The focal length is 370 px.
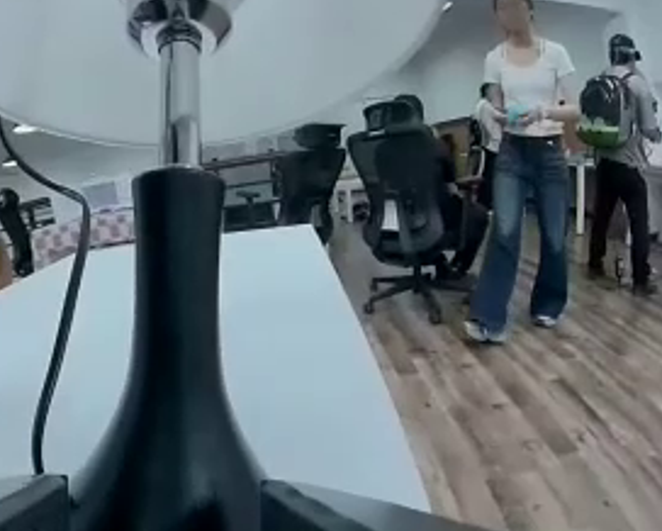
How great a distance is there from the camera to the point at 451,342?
1859 millimetres

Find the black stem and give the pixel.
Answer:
(164, 422)

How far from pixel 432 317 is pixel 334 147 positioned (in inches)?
45.06

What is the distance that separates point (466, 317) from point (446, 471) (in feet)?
3.709

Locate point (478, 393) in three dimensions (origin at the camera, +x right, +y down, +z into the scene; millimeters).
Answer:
(589, 467, 1468)

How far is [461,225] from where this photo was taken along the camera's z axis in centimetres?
214.5

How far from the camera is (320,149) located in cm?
232.2

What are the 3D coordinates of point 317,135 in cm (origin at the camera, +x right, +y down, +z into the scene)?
(-5.0, -77.4, 226.0)

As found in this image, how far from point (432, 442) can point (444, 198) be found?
1274 mm

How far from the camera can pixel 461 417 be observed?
1330 millimetres

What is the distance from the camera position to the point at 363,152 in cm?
212.0

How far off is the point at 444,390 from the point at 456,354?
299 mm

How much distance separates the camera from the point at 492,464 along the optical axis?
1117 mm

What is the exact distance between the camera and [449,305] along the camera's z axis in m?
2.261

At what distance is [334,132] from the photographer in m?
2.317
